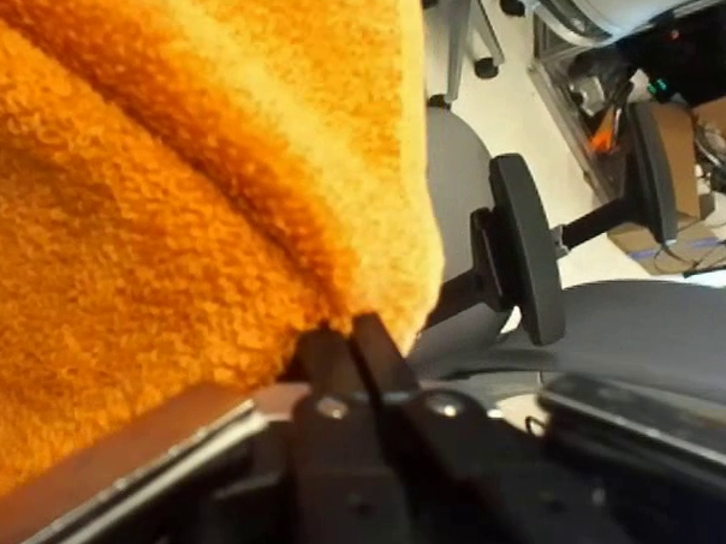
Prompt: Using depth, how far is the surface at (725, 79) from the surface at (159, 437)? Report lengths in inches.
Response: About 120.2in

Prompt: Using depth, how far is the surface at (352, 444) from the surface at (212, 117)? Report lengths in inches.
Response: About 2.6in

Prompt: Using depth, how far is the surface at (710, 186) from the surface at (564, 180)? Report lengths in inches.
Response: About 18.2in

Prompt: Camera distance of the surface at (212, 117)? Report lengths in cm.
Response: About 14.9cm

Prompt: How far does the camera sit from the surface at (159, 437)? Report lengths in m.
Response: About 0.107m

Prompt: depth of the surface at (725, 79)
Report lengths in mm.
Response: About 2896mm

